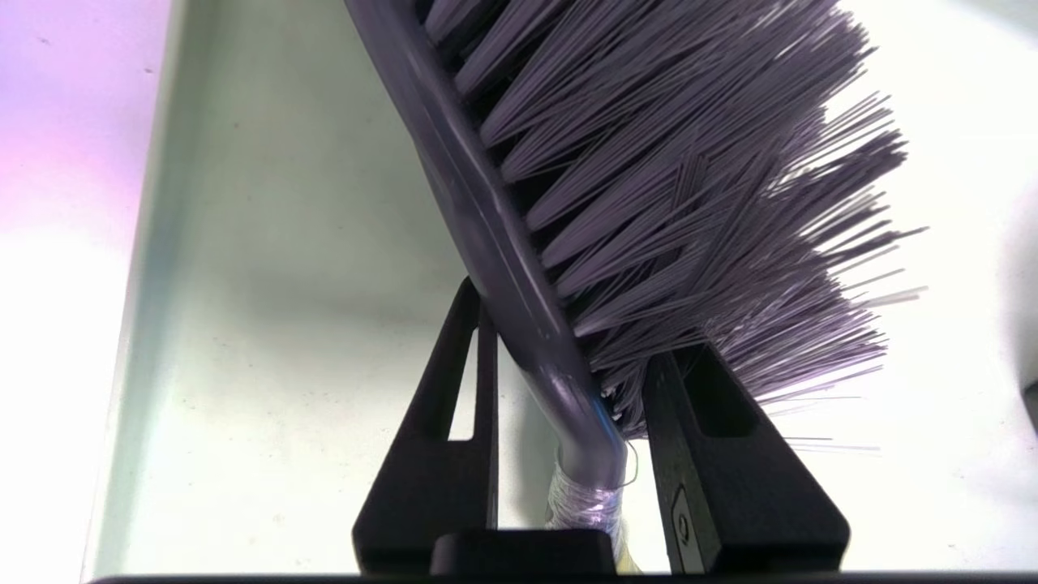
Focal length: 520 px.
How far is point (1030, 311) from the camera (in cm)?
16.3
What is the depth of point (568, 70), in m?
0.12
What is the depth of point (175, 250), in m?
0.13
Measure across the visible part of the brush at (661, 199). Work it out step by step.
Actual size ≈ 12.2 cm
Edges: (470, 275), (888, 111)
Size in the image = √((888 - 470)² + (275 - 111)²) = 449 px
